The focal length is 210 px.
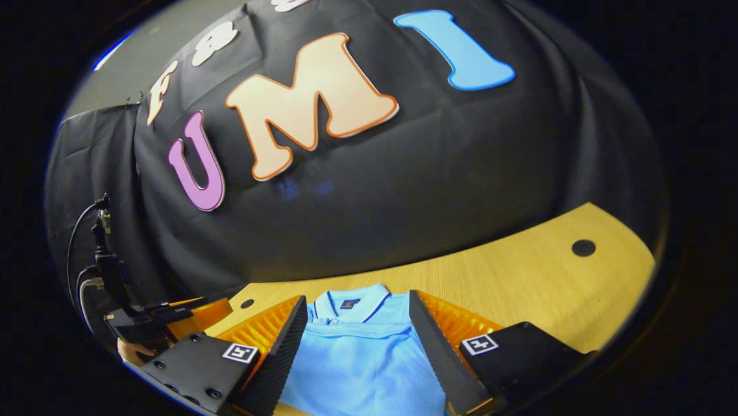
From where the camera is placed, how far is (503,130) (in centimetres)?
33.5

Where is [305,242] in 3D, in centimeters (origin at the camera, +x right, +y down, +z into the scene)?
(-15.5, 9.5, 49.2)

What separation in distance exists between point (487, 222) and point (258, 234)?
0.566m

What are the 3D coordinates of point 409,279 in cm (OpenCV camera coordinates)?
(8.7, 16.9, 41.4)

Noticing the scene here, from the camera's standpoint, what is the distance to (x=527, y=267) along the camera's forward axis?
0.919 ft

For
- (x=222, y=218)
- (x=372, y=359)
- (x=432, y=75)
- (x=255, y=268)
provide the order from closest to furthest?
(x=372, y=359)
(x=432, y=75)
(x=222, y=218)
(x=255, y=268)

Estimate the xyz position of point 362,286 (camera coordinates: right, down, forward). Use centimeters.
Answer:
(-1.3, 20.3, 45.0)

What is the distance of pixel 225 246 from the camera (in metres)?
0.540

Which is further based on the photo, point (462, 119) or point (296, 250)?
point (296, 250)

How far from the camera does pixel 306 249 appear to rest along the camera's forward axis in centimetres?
50.0

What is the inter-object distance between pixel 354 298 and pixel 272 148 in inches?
16.20

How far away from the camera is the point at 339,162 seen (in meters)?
0.408

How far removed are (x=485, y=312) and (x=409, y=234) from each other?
0.250 metres

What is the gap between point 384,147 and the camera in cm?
38.7

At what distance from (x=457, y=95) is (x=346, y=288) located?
53.1 cm

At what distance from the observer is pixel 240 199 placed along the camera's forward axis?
0.469 m

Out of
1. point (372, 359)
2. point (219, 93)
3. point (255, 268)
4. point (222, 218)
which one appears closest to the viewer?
point (372, 359)

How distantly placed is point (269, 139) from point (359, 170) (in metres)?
0.218

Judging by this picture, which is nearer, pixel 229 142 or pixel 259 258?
pixel 229 142

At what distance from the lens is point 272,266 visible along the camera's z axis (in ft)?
1.795

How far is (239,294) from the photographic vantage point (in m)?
0.581

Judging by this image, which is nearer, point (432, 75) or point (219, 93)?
point (432, 75)

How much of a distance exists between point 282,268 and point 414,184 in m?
0.443
